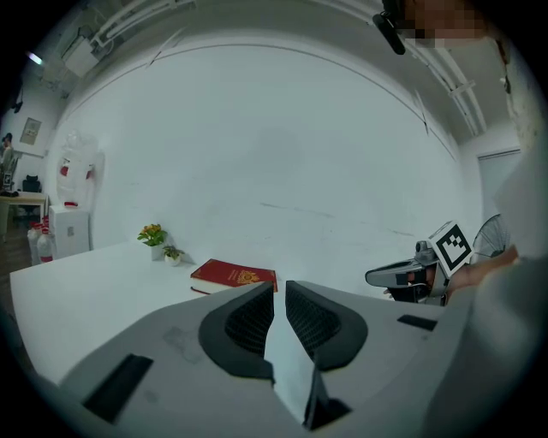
please estimate depth for point [277, 177]
Answer in inches. Reply in plain English. -> The depth of point [277, 177] is 20.2 inches.
What's the camera depth reading for point [226, 199] (inches)? Reply in plain English. -> The distance between the camera and point [226, 199] comes out to 19.6 inches.
Tell me how far it is between point [340, 281] and point [306, 149]. Answer in inches. Reply in plain English. -> The distance of point [340, 281] from point [306, 149] is about 25.0 inches.
Estimate the distance between the camera and point [340, 281]. Answer in inches. Reply in plain English. -> From the look of it, point [340, 281] is 21.7 inches from the camera.
Checking: how far is point [198, 198] from point [226, 199] (inches)? Reply in plain English. -> Measured point to point, point [198, 198] and point [226, 199] are 4.9 inches apart.
Estimate the camera's range to point [190, 224]. Answer in inches. Reply in plain English. -> From where the picture was taken, point [190, 224] is about 19.1 inches away.
